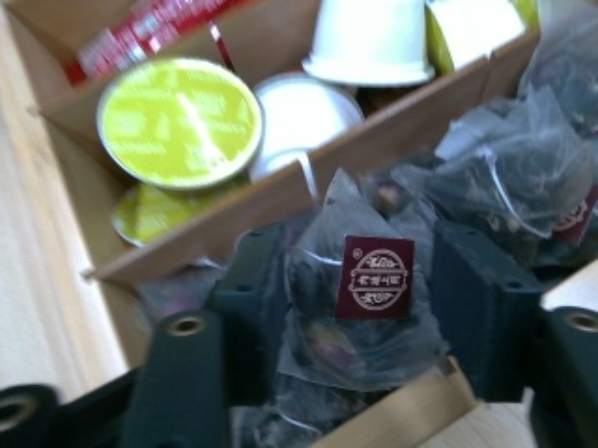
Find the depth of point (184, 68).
148 mm
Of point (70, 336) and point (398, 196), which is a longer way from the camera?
point (70, 336)
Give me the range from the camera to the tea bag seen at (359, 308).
99 mm
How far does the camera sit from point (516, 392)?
70 mm
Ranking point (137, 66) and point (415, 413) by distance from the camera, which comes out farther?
point (137, 66)
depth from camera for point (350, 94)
155 mm
